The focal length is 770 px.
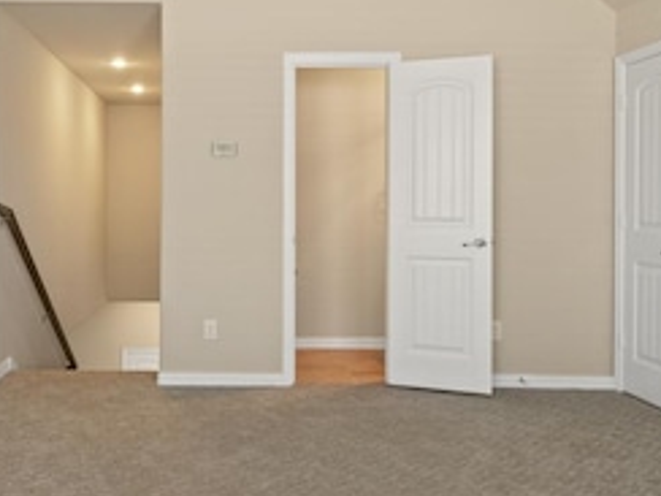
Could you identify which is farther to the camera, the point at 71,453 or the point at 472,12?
the point at 472,12

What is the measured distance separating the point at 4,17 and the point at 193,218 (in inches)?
74.2

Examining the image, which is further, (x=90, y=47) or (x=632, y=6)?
(x=90, y=47)

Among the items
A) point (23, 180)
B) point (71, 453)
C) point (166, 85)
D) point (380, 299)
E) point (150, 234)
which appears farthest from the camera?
point (150, 234)

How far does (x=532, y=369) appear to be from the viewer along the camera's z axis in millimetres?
5268

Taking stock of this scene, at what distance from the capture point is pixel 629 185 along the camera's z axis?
5.08 m

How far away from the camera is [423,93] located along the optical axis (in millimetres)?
5020

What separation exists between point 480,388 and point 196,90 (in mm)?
2602

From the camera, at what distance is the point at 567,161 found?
5.21m

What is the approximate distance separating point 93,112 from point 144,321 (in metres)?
2.68

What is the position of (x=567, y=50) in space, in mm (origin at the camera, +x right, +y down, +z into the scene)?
(1497, -1304, 5169)

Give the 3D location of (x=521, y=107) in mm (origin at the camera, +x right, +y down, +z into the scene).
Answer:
(1203, -937, 5168)

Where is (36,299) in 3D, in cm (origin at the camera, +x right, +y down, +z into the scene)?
(-242, 41, 603)

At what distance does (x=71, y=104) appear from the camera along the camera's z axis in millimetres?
7641

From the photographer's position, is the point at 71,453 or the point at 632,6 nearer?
the point at 71,453

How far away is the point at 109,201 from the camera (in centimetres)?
1058

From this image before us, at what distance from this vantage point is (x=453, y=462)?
3726mm

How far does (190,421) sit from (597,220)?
2916mm

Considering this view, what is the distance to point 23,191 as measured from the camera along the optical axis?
571 cm

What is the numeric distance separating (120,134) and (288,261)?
21.2 feet

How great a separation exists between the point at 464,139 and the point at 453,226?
555 mm

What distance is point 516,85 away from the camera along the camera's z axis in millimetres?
5153

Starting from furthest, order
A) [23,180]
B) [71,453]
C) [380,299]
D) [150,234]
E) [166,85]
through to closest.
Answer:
[150,234], [380,299], [23,180], [166,85], [71,453]
